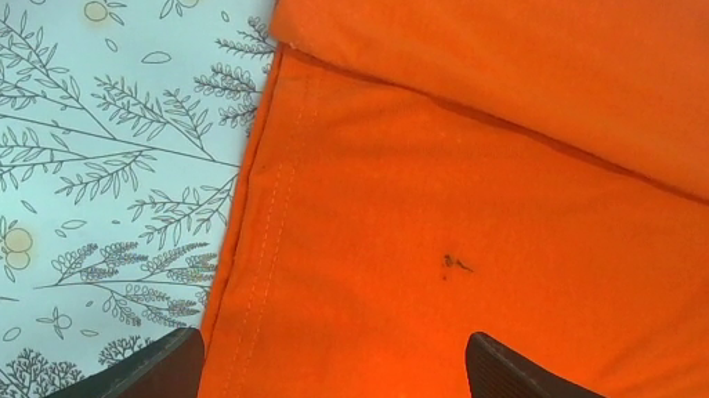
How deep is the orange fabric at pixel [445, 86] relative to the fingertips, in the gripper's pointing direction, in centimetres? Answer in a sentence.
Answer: Projected onto the approach axis, the distance from the fingertips to the orange fabric at pixel [445, 86] comes to 13.7 centimetres.
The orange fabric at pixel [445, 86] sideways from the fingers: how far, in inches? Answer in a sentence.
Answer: Lining my fingers up with the orange fabric at pixel [445, 86] takes a sideways move of 2.0 inches right.
